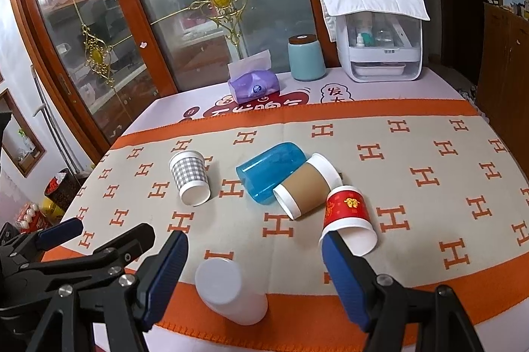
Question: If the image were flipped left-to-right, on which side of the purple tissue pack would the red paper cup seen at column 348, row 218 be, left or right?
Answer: Left

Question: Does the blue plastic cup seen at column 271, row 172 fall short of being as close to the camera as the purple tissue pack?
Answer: No

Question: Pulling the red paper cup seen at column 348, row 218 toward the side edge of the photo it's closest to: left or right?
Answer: Right

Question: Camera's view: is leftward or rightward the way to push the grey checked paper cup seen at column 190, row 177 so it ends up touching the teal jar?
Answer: Rightward

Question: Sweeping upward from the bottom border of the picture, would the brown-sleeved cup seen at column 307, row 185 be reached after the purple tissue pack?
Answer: No

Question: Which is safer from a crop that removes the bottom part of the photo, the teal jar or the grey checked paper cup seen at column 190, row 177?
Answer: The teal jar

